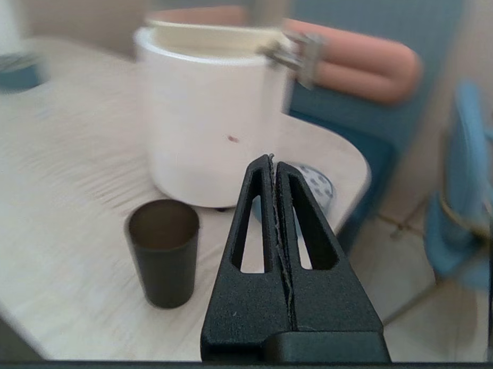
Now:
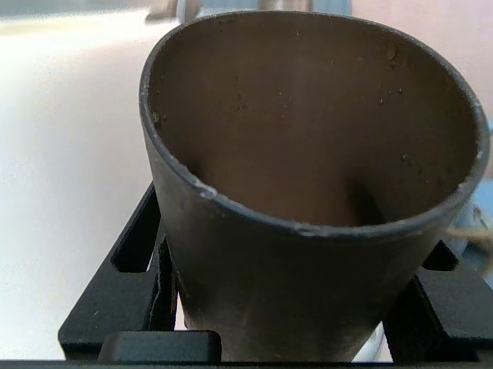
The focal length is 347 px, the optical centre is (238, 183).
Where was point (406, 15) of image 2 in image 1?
out of view
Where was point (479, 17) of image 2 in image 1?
out of view
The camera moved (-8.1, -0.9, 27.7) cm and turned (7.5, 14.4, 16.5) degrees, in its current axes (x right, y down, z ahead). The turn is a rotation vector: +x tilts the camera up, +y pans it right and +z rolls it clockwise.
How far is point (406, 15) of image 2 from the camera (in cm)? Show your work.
Match in image 1: out of view, so can't triangulate
Depth: about 100.1 cm
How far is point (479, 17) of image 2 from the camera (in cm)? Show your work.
Match in image 1: out of view, so can't triangulate
Depth: about 97.7 cm
